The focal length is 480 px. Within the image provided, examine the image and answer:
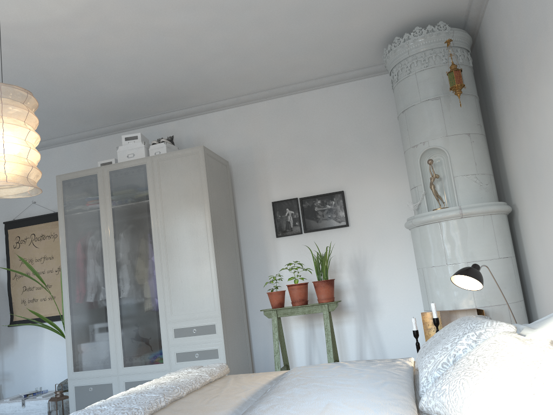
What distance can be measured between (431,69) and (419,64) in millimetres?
100

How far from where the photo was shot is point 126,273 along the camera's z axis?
6565 millimetres

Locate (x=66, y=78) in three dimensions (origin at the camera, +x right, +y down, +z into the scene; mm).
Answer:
(-1701, -1120, 3881)

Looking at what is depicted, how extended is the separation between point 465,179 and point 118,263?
4.93 metres

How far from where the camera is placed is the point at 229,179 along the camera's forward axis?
4527mm

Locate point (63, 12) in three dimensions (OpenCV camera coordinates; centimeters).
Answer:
(-135, -129, 304)

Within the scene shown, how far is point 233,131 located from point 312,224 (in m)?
1.24

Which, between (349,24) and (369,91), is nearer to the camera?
(349,24)

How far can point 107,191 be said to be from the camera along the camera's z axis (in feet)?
13.6

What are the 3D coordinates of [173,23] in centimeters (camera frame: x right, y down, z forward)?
(-71, -133, 331)

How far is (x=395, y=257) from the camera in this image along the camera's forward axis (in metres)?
4.21

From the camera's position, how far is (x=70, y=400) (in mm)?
4021

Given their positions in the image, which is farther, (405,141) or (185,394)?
(405,141)

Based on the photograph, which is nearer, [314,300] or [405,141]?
[405,141]

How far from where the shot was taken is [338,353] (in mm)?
4244

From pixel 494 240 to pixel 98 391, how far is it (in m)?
3.32

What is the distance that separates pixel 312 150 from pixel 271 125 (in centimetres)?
49

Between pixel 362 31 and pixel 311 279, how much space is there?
2147 millimetres

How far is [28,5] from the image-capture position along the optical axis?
2.92 m

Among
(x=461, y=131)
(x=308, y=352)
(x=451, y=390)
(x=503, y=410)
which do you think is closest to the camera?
(x=503, y=410)

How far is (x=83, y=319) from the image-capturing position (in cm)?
646

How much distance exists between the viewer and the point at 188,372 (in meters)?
2.27

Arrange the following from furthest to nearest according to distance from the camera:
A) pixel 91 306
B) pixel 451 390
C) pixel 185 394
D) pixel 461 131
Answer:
1. pixel 91 306
2. pixel 461 131
3. pixel 185 394
4. pixel 451 390
